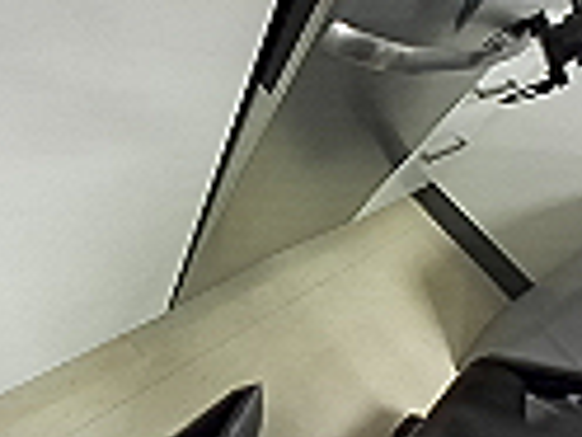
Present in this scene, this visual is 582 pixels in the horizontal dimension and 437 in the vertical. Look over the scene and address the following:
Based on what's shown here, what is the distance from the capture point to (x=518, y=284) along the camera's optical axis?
149.6 centimetres

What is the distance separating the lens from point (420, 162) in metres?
1.26

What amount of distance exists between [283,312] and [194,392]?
1.005 feet

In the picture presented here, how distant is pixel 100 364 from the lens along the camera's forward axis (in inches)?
35.76

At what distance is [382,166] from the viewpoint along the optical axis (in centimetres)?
105.7

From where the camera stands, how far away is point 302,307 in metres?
1.18

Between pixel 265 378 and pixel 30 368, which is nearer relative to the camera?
pixel 30 368

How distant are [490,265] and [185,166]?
4.444ft

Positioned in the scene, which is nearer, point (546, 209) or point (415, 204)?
point (546, 209)

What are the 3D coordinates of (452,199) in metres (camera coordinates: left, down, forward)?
(-0.619, -0.072, 1.588)

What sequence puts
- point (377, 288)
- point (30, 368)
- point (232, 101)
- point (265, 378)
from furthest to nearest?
point (377, 288) → point (265, 378) → point (30, 368) → point (232, 101)

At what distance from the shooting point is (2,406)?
0.81 metres

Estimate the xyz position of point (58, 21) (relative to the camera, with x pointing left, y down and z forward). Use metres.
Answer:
(0.172, -0.147, 0.330)

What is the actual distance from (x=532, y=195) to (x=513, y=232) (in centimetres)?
15.8

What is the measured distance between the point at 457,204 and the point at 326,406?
3.065 ft

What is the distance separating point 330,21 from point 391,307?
40.11 inches

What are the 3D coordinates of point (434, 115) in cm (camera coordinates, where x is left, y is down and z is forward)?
(-33.4, -24.1, 97.2)

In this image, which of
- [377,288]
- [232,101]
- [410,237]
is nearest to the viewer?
[232,101]

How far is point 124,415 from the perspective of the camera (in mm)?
867

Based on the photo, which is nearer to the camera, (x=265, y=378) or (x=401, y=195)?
(x=265, y=378)

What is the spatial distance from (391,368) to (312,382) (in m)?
0.25

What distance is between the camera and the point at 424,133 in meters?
1.06

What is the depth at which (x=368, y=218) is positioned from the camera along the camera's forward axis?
1.52 meters
